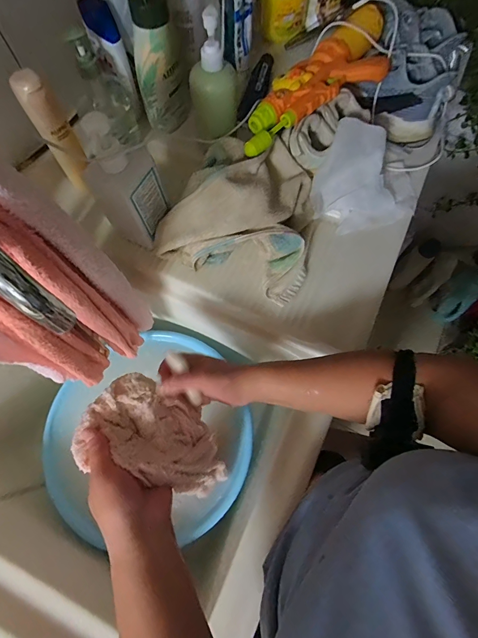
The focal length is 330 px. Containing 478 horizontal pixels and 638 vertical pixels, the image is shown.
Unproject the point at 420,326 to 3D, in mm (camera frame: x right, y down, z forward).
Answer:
(889, 38, 1628)

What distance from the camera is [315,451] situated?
464 mm

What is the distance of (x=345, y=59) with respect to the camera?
53.7 cm

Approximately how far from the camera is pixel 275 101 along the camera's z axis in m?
0.512

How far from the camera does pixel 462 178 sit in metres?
1.110

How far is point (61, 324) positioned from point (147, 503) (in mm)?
184

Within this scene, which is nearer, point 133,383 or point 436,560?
point 436,560

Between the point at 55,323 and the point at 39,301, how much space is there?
0.029 metres

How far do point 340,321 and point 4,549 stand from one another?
0.587 metres

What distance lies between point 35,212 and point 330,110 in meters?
0.470

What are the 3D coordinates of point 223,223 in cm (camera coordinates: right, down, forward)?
(-2.2, -13.4, 46.7)

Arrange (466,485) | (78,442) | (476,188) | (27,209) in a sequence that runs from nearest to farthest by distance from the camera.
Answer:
(466,485)
(27,209)
(78,442)
(476,188)

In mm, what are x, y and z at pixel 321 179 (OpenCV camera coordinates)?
(130, -220, 528)

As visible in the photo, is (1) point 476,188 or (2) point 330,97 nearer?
(2) point 330,97

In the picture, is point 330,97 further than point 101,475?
Yes

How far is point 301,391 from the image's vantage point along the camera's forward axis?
14.94 inches

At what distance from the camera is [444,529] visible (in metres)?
0.211

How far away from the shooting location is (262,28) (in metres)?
0.652

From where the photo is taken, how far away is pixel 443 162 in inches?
43.37

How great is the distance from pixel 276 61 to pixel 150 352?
628 millimetres

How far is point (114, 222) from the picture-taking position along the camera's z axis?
515 mm

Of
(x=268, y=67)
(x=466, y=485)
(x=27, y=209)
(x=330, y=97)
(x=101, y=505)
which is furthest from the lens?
(x=268, y=67)

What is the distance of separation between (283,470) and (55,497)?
0.376 meters
